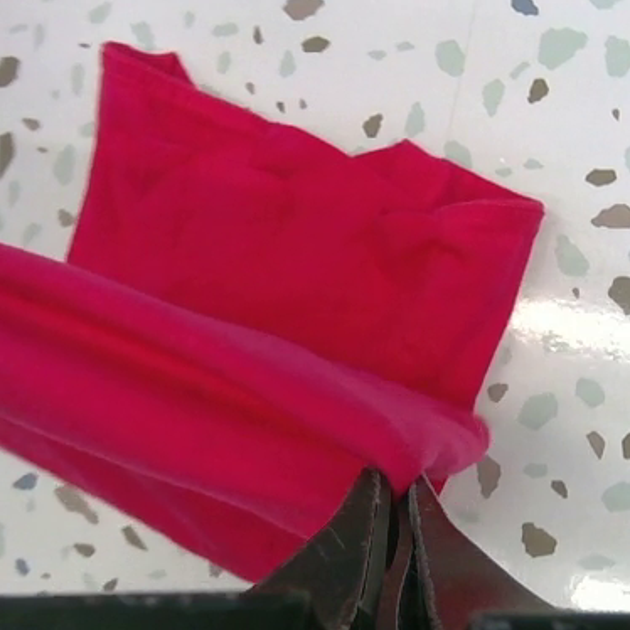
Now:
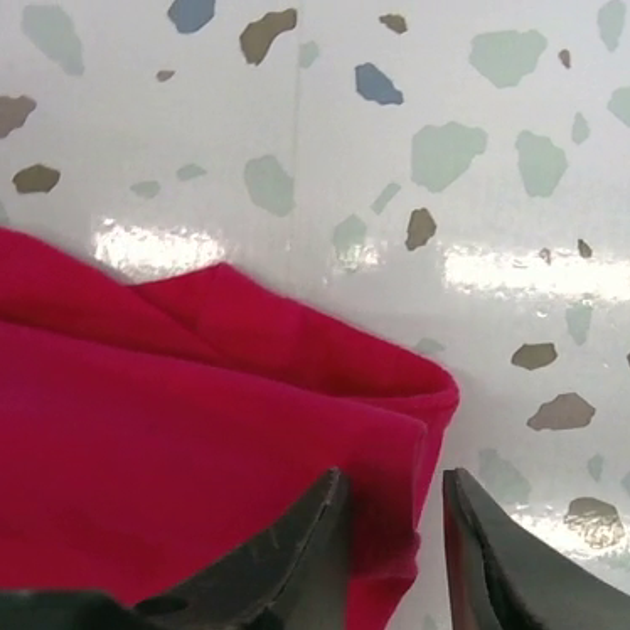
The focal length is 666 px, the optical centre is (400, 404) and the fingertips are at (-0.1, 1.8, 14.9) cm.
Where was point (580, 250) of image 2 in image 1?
out of view
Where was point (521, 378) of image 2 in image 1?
[590, 191]
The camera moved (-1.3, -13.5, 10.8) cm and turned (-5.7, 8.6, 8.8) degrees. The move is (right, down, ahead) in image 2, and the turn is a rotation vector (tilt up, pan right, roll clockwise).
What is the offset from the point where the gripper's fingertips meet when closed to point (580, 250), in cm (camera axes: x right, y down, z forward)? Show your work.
In image 1: out of view, so can't triangulate
Depth ≈ 20.1 cm
Right of the camera = (x - centre x) × depth / focal length = (580 - 400) × 20.1 / 666 = 5.4 cm
Down from the camera = (y - centre y) × depth / focal length = (250 - 404) × 20.1 / 666 = -4.6 cm
From the fingertips = (right, down, depth) - fingertips = (5.4, -4.6, 20.1) - (-0.1, 1.8, 14.9) = (5.5, -6.4, 5.2) cm
Would the fingertips close on that exact spot? no
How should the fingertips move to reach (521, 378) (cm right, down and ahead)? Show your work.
In image 1: (590, 191)
Lens distortion: small
With the camera's turn undone = (590, 191) rotated by (5.7, -8.6, -8.8) degrees = (451, 103)
Parallax in y = 103 - 378 = -275 px
Pixels from centre = 103 - 404 = -301 px
Depth = (focal length × move down - pixels from centre × move ahead) / parallax = (666 × (-13.5) - (-301) × 10.8) / (-275) = (-8991 - (-3250.8)) / (-275) = -5740.2 / (-275) = 20.9 cm
Right of the camera = (x - centre x) × depth / focal length = (521 - 400) × 20.9 / 666 = 3.8 cm
Down from the camera = (y - centre y) × depth / focal length = (378 - 404) × 20.9 / 666 = -0.8 cm
From the fingertips = (right, down, depth) - fingertips = (3.8, -0.8, 20.9) - (-0.1, 1.8, 14.9) = (3.9, -2.6, 6.0) cm
Would the fingertips close on that exact spot? no
